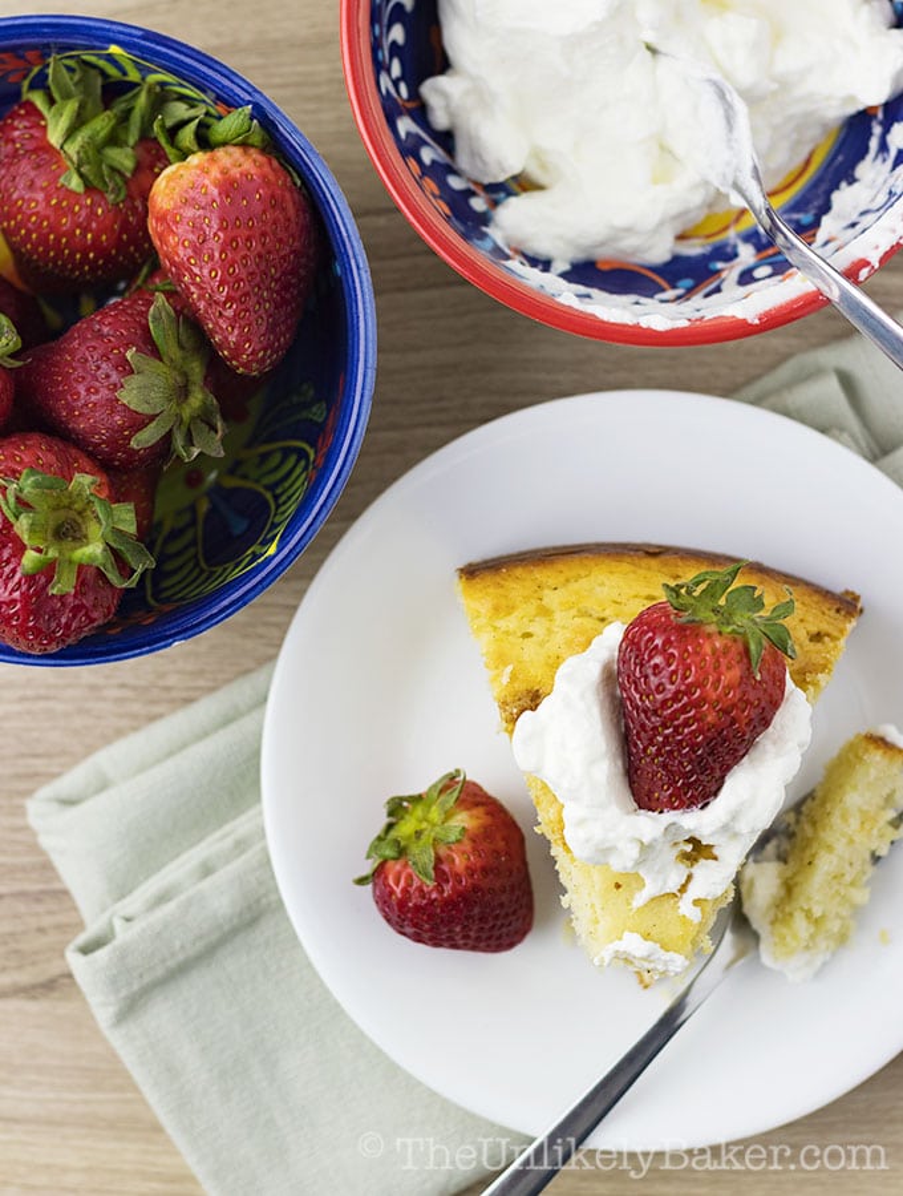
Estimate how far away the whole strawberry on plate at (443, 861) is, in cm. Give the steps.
Edges: (456, 770), (455, 951)
Real span ~ 4.2 cm
Span in pixels = sqrt((456 - 455)**2 + (951 - 770)**2) = 181 px
Focal length ~ 2200 px
Distance from the camera = focal length * real span / span in pixels = 2200 * 4.2 / 181 = 51.0 cm
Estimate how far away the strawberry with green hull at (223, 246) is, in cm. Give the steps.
Edges: (235, 146), (237, 374)
Real span ~ 4.7 cm
Span in pixels = sqrt((237 - 235)**2 + (374 - 146)**2) = 228 px
Distance from the camera = focal length * real span / span in pixels = 2200 * 4.7 / 228 = 45.4 cm
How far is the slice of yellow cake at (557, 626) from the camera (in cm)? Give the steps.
Edges: (651, 548), (651, 985)
Real span ~ 10.1 cm
Span in pixels = 985 - 548 = 437 px
Distance from the camera = focal length * real span / span in pixels = 2200 * 10.1 / 437 = 50.8 cm
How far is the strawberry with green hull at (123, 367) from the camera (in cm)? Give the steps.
Edges: (23, 378), (214, 378)
Real span ~ 4.0 cm
Span in pixels = 214 - 23 = 191 px
Distance from the camera = focal length * real span / span in pixels = 2200 * 4.0 / 191 = 46.1 cm
